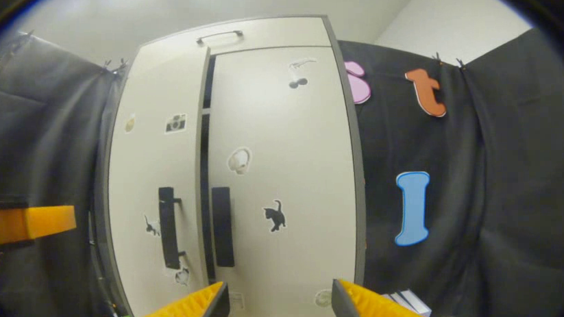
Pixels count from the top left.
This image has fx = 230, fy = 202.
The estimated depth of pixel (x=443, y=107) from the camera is 736 millimetres.
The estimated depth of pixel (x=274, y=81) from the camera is 408 millimetres.
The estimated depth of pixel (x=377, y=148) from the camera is 763 millimetres.
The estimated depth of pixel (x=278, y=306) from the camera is 305 millimetres.
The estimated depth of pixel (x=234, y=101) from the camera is 405 millimetres.
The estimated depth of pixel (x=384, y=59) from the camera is 831 millimetres.
